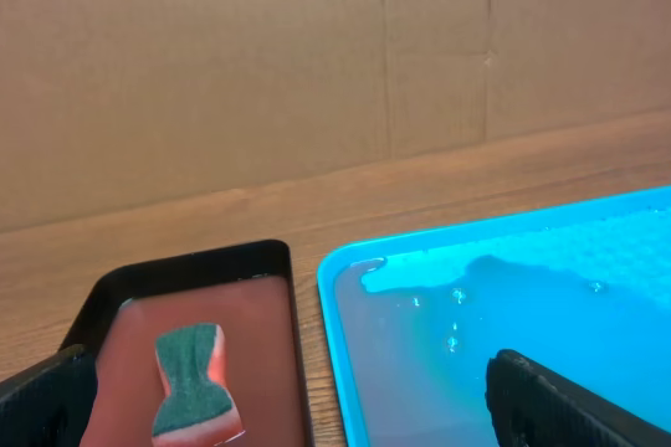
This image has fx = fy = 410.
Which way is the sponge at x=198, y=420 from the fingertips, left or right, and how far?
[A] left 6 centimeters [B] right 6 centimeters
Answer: [A]
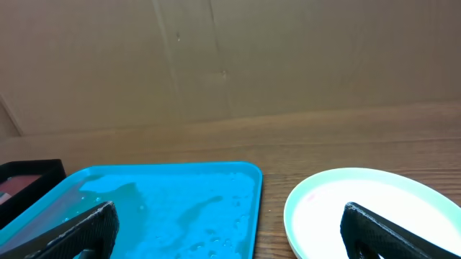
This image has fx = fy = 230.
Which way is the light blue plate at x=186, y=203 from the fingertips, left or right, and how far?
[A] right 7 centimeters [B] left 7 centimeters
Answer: [B]
